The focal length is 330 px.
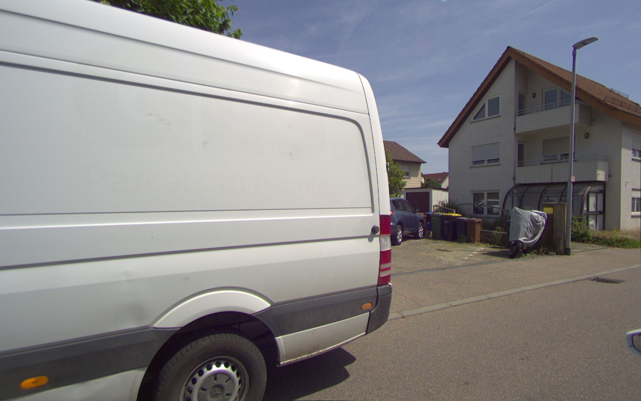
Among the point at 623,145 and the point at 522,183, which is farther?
the point at 522,183

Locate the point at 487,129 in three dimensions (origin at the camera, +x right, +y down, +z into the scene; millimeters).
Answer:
(9874, -4224, 19762)

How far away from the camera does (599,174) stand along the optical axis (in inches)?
618

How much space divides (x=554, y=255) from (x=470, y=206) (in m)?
11.7

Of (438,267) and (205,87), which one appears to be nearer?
(205,87)

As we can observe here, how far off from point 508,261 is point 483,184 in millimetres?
12830

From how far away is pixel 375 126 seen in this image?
9.08ft

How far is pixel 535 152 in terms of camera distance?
1872 centimetres

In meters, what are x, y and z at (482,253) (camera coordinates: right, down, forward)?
(4.65, 1.41, 9.60)

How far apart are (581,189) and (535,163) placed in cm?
280

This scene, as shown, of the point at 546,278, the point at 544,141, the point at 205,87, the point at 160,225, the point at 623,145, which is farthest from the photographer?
the point at 544,141

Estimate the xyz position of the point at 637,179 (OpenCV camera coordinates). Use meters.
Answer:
(16.26, -1.17, 16.98)

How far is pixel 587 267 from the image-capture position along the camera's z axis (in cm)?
803

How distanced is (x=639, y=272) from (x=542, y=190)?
32.1 ft

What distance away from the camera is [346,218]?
257 cm

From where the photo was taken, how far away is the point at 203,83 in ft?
6.89

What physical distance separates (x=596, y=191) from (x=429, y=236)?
31.3 ft

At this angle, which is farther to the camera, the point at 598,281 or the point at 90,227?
the point at 598,281

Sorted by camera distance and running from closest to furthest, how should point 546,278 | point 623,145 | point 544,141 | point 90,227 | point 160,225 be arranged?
point 90,227
point 160,225
point 546,278
point 623,145
point 544,141

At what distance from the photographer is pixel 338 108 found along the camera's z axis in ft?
8.62

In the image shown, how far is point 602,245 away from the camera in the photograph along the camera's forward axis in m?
12.3

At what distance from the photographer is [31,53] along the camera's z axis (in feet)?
5.46

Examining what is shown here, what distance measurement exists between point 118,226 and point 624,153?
21446 mm
